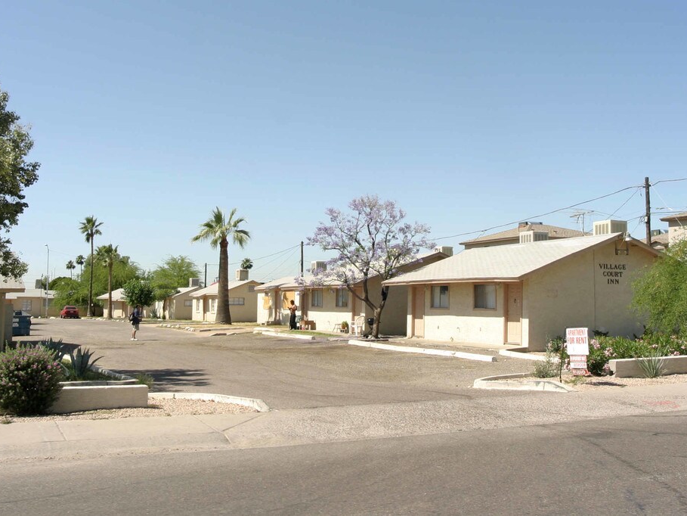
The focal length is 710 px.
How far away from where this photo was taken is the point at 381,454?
9108 mm

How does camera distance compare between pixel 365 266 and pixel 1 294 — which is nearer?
pixel 1 294

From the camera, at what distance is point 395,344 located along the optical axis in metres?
28.0

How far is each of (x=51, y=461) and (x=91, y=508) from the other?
2.39 m

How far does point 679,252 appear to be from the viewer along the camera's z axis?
2334cm

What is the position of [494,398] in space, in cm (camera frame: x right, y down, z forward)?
(295, 274, 1403)

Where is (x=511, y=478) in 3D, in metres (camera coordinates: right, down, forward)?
(1.81, 2.38, 7.75)

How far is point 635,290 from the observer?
79.7 feet

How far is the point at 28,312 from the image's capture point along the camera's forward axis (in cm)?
7407

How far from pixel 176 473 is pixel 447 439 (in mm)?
4080

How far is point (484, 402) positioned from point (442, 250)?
2547cm

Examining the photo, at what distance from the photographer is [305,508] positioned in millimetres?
6528

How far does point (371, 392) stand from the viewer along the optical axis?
48.6ft

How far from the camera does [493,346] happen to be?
26.6 m

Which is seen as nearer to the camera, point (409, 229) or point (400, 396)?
point (400, 396)

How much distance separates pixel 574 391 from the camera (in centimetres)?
1500

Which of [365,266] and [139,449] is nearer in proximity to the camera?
[139,449]

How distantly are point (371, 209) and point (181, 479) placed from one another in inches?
1024

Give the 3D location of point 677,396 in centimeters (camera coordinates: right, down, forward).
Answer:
(671, 279, 1454)

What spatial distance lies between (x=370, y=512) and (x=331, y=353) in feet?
62.9

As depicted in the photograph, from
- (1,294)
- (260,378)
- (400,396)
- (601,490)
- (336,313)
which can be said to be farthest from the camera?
(336,313)

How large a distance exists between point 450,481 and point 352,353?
17.9 m

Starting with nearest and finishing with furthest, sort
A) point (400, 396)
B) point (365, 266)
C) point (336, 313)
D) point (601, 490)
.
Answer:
point (601, 490) < point (400, 396) < point (365, 266) < point (336, 313)
